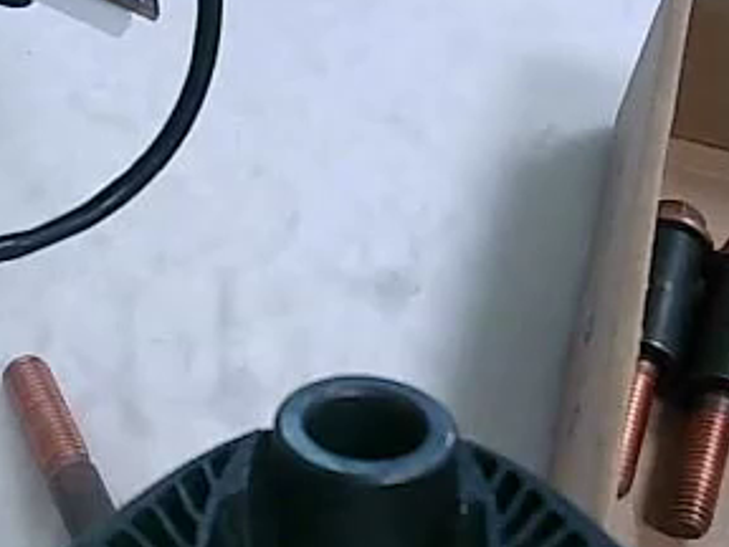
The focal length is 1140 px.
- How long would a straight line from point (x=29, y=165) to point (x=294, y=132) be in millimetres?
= 65
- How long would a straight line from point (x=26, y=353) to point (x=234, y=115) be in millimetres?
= 85
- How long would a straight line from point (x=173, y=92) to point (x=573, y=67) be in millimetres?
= 110
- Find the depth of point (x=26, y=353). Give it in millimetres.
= 246
